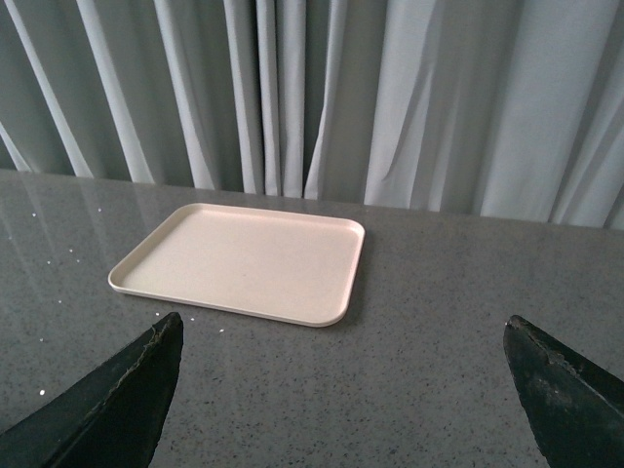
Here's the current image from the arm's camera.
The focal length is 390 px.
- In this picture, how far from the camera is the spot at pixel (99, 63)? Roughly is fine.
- Approximately 63 cm.
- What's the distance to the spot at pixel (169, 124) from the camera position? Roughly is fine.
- Roughly 71 cm.
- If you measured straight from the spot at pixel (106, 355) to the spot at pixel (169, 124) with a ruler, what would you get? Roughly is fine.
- It's about 45 cm.
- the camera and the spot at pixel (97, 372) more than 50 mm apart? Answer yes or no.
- yes
